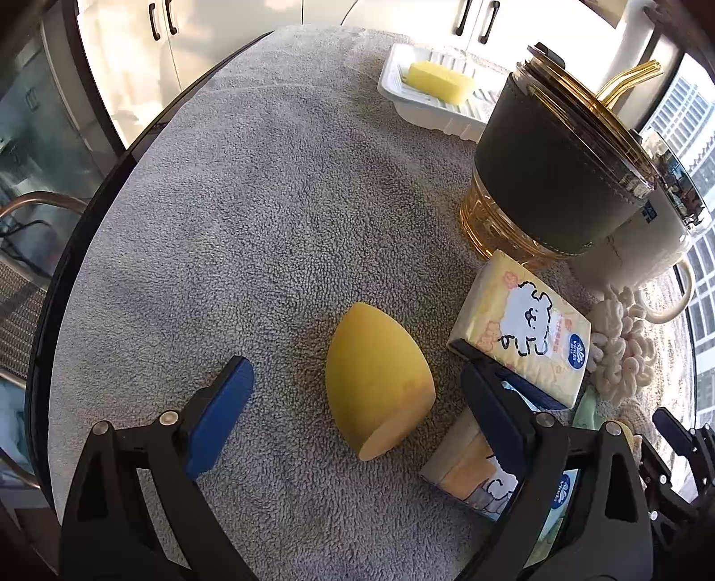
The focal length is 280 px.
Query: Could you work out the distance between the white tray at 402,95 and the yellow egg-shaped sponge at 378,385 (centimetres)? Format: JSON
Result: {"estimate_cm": 18.6}
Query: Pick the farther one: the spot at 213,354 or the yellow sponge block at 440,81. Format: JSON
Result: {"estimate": "yellow sponge block at 440,81"}
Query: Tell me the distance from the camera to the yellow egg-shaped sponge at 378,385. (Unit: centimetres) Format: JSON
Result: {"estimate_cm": 8.2}
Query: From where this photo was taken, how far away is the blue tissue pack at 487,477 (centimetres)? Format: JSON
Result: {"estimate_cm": 7.7}
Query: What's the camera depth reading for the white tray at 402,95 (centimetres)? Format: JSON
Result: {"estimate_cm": 16.1}
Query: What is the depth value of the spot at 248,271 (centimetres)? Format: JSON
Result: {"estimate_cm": 13.1}
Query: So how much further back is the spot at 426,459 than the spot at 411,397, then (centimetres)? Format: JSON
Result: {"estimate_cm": 2.1}
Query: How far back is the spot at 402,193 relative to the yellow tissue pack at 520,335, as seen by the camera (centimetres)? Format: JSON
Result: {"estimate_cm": 5.7}
